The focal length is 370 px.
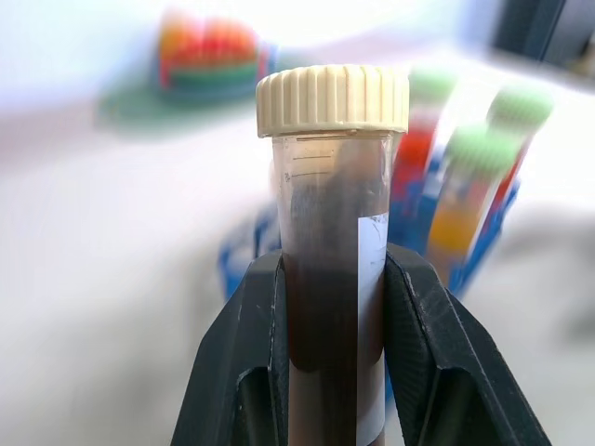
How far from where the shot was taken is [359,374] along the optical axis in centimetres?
8.3

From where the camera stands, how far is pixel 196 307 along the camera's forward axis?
25.4 centimetres

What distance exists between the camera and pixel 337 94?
7.0 cm

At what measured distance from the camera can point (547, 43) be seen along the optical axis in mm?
985

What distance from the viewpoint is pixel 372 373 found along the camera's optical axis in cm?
8.4

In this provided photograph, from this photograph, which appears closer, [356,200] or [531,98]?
[356,200]

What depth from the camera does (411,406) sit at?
0.216 ft

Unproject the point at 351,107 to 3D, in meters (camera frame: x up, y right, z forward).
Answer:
(0.022, 0.010, 0.071)

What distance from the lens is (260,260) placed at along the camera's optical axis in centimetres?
8.7

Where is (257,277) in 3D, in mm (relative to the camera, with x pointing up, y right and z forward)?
(-11, -8, 78)

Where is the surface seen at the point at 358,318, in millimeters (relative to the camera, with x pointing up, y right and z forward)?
(-20, 13, 80)

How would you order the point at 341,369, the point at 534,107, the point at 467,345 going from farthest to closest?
1. the point at 534,107
2. the point at 341,369
3. the point at 467,345

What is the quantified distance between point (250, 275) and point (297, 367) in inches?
1.02

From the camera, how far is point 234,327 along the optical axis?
6.5cm

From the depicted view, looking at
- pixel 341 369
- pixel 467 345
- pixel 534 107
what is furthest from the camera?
pixel 534 107

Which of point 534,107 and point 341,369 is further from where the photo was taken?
point 534,107

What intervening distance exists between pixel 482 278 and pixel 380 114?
0.238 m

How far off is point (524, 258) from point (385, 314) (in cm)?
25.7

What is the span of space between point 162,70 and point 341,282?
0.547 metres

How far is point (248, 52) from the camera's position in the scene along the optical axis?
0.523 m

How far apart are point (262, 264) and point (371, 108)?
0.041 meters

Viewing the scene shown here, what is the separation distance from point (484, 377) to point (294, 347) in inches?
1.65

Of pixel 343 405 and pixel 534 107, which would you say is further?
pixel 534 107
